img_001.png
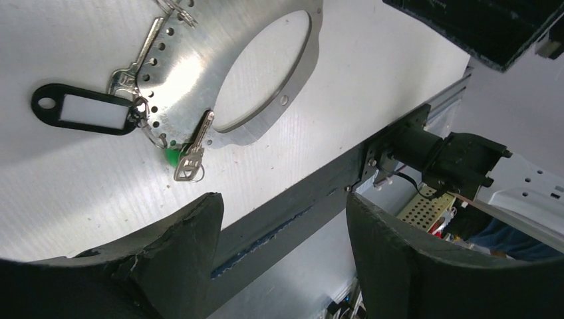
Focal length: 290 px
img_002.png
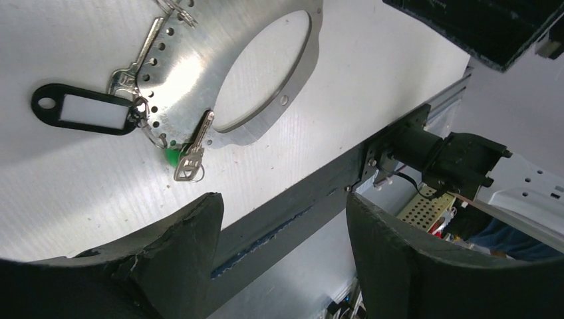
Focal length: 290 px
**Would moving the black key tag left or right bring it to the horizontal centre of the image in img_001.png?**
right

